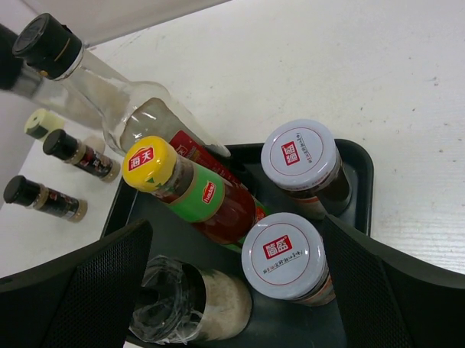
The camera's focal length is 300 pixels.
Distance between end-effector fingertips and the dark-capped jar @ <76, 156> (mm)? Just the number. 372
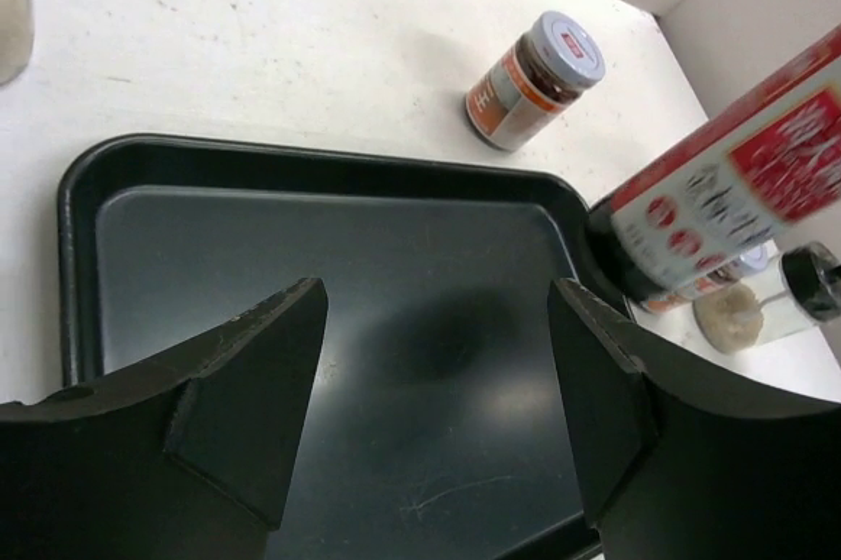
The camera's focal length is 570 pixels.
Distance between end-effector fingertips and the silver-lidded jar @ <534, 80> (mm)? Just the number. 279
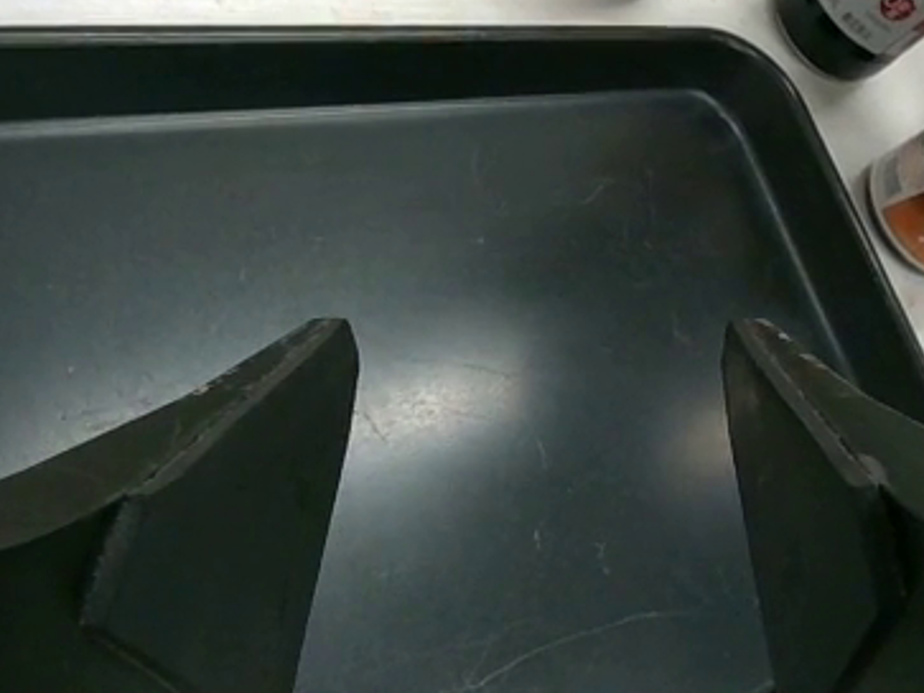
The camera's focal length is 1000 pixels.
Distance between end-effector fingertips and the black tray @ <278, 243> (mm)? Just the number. 158
